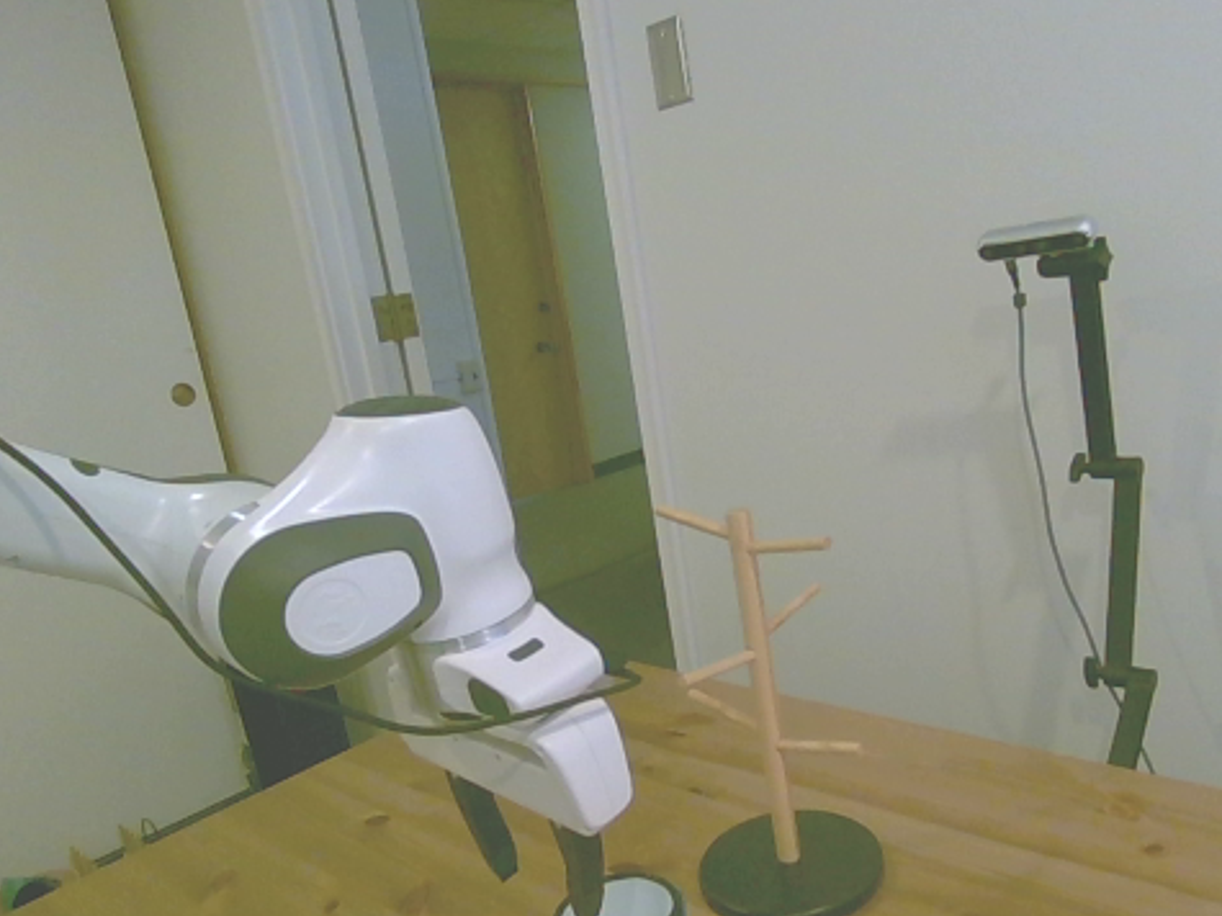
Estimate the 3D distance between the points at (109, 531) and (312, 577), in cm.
13.8
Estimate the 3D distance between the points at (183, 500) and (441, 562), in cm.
15.5
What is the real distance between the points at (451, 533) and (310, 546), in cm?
8.0
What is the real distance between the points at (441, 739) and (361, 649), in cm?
17.1
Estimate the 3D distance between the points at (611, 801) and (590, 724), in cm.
4.8
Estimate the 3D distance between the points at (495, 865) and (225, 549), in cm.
31.2
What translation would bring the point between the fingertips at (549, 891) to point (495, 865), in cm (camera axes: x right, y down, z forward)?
-4.0, -1.3, 1.4
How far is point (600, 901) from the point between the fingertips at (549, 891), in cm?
4.9
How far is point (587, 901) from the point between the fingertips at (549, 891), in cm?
5.3
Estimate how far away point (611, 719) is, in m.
0.581
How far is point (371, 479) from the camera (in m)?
0.523
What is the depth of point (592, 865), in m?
0.638
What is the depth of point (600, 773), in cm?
57.3
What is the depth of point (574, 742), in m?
0.563
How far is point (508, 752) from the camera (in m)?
0.607
